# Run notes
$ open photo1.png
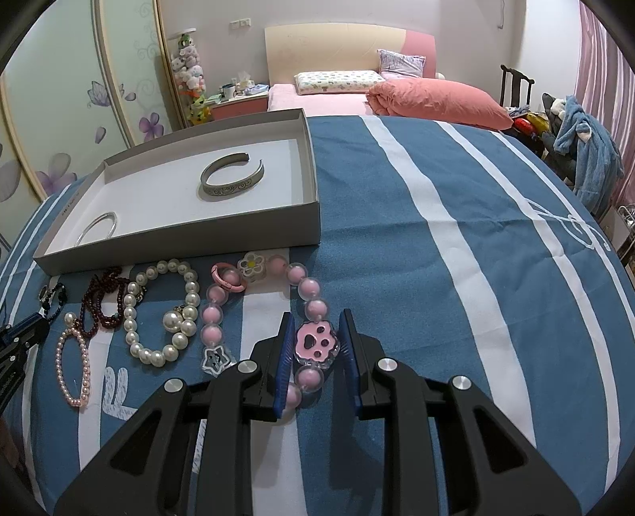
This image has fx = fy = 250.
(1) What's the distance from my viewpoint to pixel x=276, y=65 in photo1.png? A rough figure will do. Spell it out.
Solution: One hundred fifty-three centimetres.
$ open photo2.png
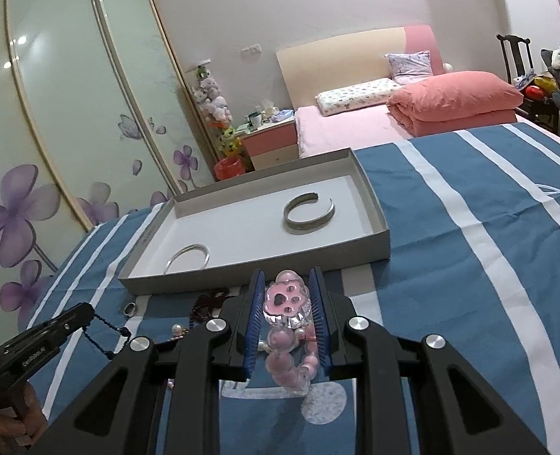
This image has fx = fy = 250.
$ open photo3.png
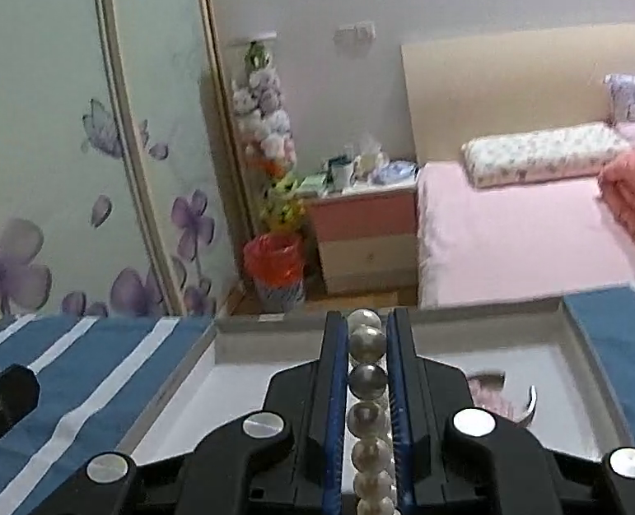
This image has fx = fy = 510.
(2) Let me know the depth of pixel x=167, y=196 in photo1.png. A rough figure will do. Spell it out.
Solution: Twenty-two centimetres.
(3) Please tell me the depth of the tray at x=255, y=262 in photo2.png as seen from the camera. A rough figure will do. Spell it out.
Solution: Twenty-three centimetres.
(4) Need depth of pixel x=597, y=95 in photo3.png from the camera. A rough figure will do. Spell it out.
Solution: One hundred ninety-four centimetres.
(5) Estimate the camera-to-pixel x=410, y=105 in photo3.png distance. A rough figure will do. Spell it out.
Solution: Two hundred seventeen centimetres.
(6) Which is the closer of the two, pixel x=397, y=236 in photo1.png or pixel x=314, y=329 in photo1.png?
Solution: Pixel x=314, y=329 in photo1.png.
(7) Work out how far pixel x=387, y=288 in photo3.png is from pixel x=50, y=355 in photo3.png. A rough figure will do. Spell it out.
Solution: One hundred seventy-seven centimetres.
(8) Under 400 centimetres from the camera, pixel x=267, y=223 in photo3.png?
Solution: Yes.
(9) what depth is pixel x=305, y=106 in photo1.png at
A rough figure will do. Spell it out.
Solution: One hundred twenty-five centimetres.
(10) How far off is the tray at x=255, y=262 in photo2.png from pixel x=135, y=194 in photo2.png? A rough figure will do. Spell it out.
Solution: One hundred thirty-seven centimetres.
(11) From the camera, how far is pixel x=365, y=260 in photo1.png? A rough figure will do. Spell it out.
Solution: Fifteen centimetres.
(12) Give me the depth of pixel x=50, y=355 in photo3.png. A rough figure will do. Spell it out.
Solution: Fifty-four centimetres.
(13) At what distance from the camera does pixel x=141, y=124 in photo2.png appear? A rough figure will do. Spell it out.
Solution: One hundred forty centimetres.
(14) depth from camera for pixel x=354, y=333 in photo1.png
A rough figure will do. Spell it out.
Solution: Ten centimetres.
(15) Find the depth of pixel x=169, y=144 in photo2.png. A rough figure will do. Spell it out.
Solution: One hundred sixty-eight centimetres.
